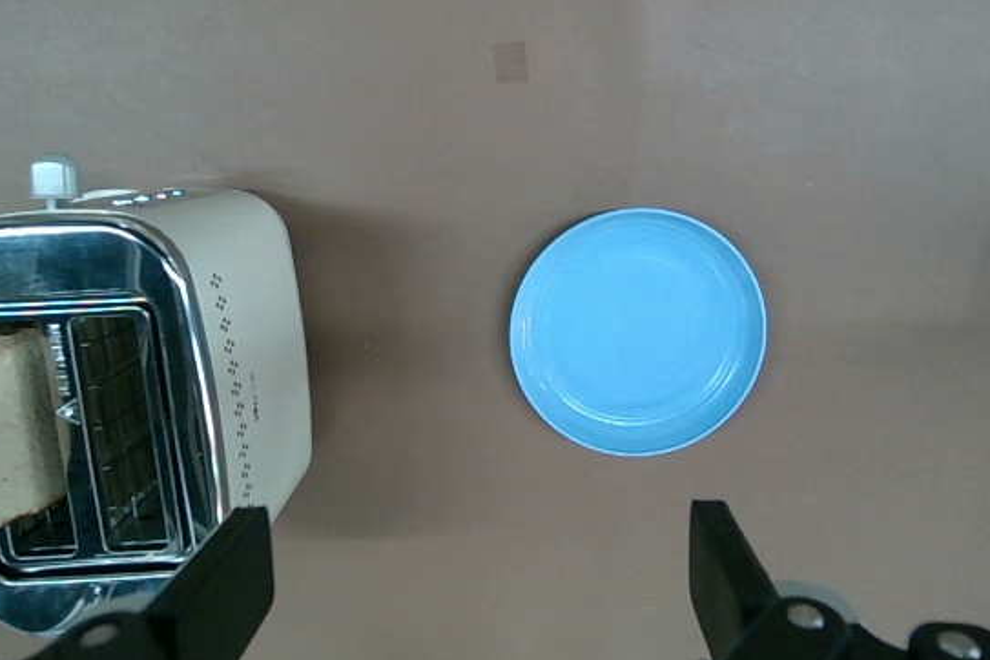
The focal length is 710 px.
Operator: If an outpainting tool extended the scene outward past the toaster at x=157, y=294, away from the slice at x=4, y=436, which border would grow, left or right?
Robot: right
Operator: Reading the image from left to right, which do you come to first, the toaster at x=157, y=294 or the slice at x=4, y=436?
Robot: the slice
